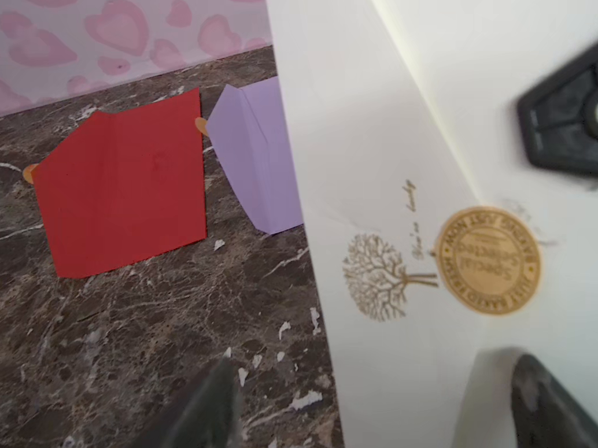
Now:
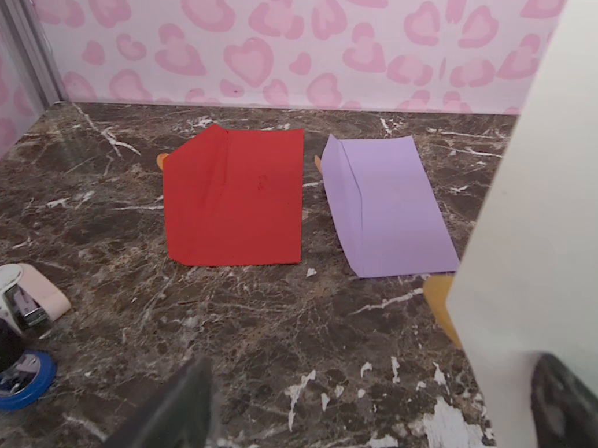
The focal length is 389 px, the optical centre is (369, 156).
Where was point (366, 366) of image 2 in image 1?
[284, 326]
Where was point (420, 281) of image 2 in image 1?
hidden
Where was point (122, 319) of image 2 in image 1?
[19, 356]
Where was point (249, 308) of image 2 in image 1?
[155, 303]
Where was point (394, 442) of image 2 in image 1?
[318, 396]
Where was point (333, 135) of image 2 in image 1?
[232, 85]
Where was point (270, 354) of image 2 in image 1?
[181, 345]
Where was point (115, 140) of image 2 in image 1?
out of view
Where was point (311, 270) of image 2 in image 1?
[219, 242]
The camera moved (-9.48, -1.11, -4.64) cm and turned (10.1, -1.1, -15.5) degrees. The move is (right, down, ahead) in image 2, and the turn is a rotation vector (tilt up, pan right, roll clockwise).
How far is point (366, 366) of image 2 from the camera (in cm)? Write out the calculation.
Same point in image 1: (284, 326)
Lens distortion: small, but non-square pixels can throw off triangulation
Depth by eye ~ 32.4 cm
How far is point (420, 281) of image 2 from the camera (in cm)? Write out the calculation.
Same point in image 1: hidden, so can't triangulate
Depth by eye ~ 39.2 cm
